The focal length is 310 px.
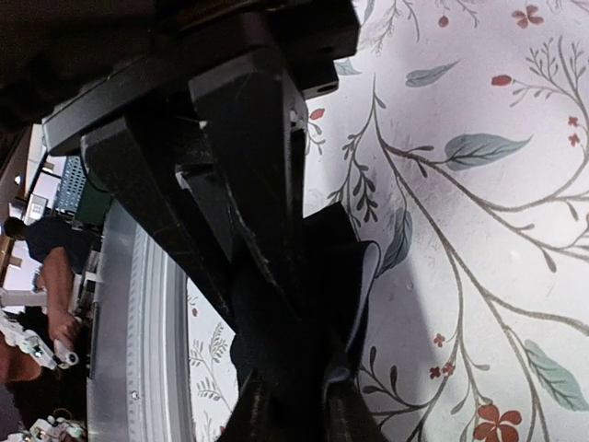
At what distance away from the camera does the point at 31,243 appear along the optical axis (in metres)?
1.50

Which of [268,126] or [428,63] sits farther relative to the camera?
[428,63]

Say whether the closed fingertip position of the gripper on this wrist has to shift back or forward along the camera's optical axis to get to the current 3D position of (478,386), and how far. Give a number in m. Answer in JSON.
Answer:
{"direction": "back", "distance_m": 0.022}

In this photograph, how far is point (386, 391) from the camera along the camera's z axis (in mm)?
93

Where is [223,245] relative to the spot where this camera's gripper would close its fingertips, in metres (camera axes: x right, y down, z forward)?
(-0.024, -0.044, 0.004)

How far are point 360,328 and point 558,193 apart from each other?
0.08 m

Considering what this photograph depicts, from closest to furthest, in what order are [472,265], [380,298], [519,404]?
[519,404]
[472,265]
[380,298]

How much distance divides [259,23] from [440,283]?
90 mm

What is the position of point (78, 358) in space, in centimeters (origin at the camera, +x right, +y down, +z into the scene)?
(-57.5, 37.0, 63.5)

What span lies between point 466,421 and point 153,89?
0.397ft

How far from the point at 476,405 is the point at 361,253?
6.2 centimetres

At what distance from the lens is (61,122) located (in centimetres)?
6.4

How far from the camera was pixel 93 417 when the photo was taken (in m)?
0.43

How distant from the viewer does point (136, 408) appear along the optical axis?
0.830 ft

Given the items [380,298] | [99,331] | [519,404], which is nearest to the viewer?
[519,404]

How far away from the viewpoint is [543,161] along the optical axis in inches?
2.94

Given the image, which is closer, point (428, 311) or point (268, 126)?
point (268, 126)

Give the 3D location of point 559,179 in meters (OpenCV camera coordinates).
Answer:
(0.078, -0.012, 0.070)

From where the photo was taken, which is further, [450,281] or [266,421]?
[450,281]

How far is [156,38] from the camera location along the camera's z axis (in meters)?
0.06

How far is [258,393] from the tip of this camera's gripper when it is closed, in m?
0.02

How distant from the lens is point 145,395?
243 millimetres

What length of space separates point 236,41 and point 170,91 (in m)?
0.02

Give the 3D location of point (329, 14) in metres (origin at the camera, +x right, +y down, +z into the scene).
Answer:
(0.009, -0.053, 0.069)

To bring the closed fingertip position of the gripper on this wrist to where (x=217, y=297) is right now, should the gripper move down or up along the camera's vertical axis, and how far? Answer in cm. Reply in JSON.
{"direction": "up", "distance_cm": 2.9}

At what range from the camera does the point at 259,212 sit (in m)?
0.07

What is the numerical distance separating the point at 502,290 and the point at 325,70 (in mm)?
91
